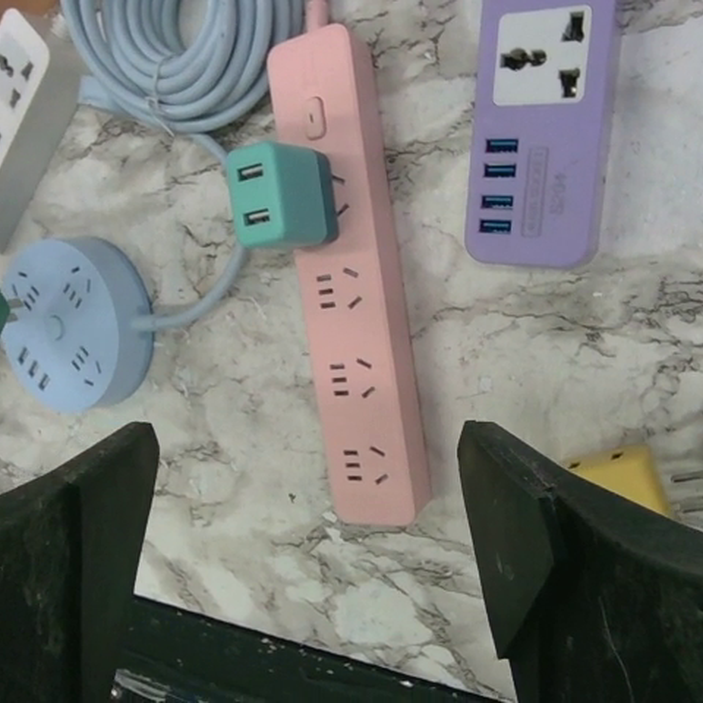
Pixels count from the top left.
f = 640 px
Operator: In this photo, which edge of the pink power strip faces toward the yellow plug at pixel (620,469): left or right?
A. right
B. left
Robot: A
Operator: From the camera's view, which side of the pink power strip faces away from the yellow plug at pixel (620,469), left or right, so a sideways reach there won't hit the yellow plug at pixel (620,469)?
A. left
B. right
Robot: A
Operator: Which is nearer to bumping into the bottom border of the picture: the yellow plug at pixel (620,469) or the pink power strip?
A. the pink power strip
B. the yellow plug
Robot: B
